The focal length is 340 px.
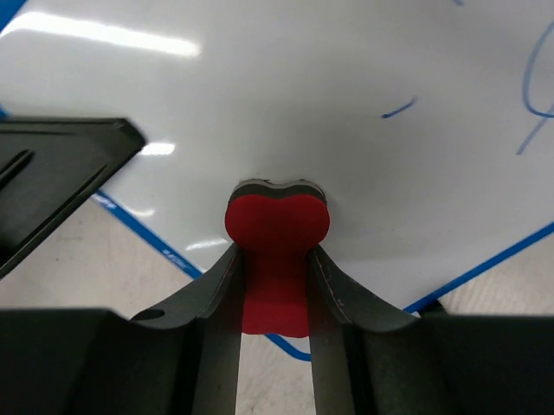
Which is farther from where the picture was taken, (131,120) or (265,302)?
(265,302)

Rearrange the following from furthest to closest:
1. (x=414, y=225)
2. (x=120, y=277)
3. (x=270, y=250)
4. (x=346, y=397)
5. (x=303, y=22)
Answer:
1. (x=120, y=277)
2. (x=414, y=225)
3. (x=270, y=250)
4. (x=303, y=22)
5. (x=346, y=397)

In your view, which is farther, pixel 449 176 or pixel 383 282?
pixel 383 282

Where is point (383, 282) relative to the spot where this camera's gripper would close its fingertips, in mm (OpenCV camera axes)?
(56, 18, 23)

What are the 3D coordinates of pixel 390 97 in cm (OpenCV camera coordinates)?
(4.3, -4.3, 12.7)

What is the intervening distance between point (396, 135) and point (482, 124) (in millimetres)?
36

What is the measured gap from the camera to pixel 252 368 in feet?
0.781

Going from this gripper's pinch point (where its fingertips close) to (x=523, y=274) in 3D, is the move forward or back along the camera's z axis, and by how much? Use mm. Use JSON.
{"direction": "forward", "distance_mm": 39}

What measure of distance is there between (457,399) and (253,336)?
223 mm

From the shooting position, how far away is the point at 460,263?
17.0cm

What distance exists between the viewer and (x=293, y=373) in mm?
229

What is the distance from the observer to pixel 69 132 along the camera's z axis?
11.7 cm

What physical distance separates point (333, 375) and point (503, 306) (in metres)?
0.171

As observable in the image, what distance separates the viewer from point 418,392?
0.036 metres

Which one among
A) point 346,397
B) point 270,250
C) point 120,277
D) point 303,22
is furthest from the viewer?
point 120,277

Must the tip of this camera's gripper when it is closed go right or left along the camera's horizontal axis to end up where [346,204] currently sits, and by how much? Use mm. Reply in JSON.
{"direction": "right", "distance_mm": 32}

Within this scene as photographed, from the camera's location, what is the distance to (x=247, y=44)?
0.374 ft

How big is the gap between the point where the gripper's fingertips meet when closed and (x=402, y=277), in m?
0.071

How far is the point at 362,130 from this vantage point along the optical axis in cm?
13.2

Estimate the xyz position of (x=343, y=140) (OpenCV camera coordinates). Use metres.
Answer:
(0.026, -0.028, 0.134)

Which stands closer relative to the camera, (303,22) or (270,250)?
(303,22)

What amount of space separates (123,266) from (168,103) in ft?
0.653

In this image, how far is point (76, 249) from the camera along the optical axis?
296 millimetres

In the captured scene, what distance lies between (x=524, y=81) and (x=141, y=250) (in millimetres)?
264

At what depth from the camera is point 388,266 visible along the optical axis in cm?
16.8

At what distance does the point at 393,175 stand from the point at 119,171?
0.367ft

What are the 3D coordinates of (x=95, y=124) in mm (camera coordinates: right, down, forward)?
(-64, -31, 118)
